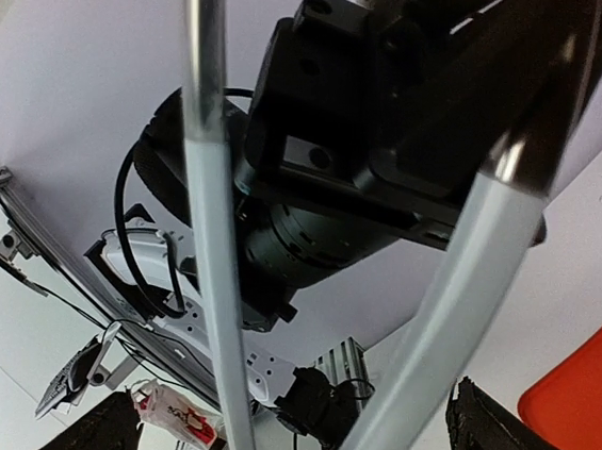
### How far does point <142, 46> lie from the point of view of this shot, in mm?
503 mm

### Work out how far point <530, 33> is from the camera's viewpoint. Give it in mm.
53 mm

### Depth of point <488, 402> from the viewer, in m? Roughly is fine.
0.08 m

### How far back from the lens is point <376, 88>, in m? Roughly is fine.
0.09 m

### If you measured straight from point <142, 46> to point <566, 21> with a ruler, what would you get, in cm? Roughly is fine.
60 cm

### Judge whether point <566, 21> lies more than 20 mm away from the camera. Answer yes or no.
yes

